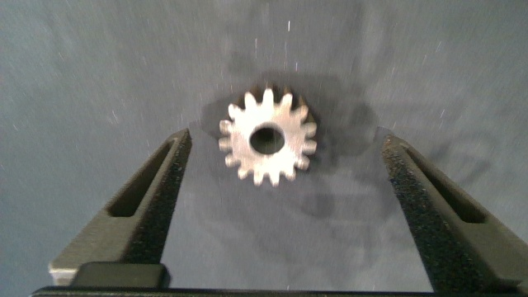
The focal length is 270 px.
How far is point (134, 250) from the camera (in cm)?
7.1
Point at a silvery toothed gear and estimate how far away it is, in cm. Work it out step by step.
Position in the image: (268, 143)
Edges: (266, 174), (270, 88)
Apparent size = sqrt((270 - 266)^2 + (174 - 88)^2) = 86 px
Actual size: about 3.8 cm
Distance from the camera = focal length * actual size / apparent size = 270 * 3.8 / 86 = 11.9 cm
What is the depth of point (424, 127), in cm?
13.7
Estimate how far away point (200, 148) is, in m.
0.144
